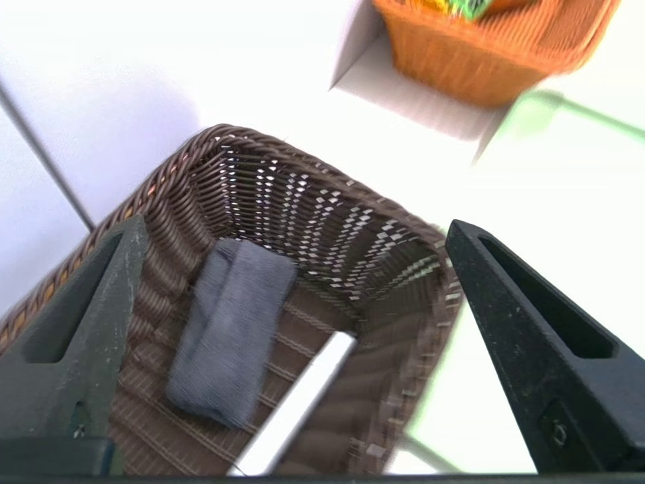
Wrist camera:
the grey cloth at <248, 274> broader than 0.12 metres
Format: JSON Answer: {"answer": false}
